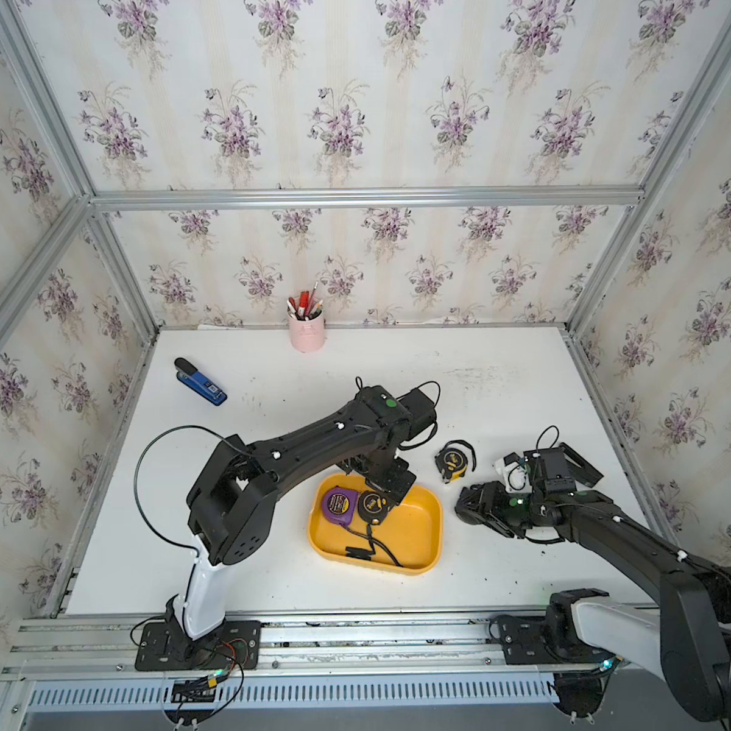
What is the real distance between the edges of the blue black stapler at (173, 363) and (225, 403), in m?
0.162
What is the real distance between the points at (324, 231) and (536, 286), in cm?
58.3
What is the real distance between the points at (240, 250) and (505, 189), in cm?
62.6
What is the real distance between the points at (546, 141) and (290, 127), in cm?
52.2
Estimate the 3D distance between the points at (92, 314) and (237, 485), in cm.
69.9
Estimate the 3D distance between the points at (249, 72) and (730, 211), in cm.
89.6
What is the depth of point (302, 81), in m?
0.822
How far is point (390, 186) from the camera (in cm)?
98.0
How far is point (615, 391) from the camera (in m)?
1.109
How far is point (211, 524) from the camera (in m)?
0.508
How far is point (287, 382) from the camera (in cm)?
111.9
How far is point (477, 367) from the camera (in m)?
1.146
